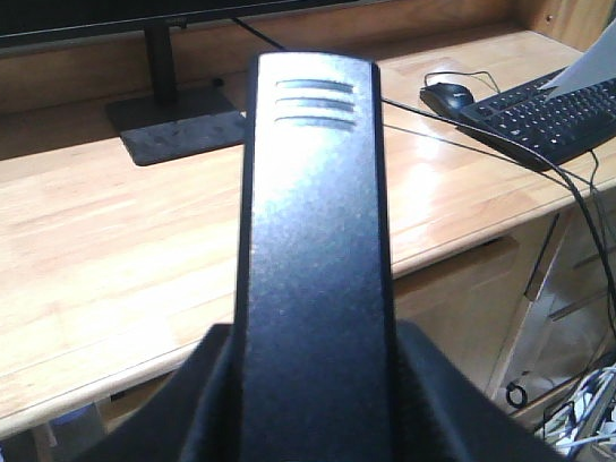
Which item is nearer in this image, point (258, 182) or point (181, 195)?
point (258, 182)

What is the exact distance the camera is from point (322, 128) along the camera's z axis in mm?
122

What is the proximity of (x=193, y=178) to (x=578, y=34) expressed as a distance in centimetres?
80.1

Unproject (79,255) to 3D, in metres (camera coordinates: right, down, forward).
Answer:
(-0.228, 0.024, 0.559)

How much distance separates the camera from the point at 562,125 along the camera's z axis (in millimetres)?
766

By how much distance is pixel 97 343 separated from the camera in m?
0.47

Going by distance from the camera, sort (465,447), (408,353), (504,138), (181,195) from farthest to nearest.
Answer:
(504,138) > (181,195) > (408,353) > (465,447)

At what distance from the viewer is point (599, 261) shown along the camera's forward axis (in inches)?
34.52

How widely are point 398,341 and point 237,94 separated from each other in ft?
2.61

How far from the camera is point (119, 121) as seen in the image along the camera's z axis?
76.3 centimetres

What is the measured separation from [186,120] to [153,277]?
1.007 feet

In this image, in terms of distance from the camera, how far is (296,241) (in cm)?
11.2

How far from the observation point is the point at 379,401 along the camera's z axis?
10.0 cm

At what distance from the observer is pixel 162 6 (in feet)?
2.08

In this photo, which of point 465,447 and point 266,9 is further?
point 266,9

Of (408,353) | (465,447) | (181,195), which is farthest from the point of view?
(181,195)

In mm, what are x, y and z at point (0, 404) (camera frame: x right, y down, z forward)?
(-231, 131, 425)

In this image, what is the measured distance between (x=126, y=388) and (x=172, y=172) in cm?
29.9

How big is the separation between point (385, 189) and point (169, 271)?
0.46 metres

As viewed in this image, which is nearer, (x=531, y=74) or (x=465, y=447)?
(x=465, y=447)

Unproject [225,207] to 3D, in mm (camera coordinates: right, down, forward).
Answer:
(-93, -26, 630)

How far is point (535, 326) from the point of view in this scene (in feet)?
3.00

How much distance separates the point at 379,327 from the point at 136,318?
1.407ft
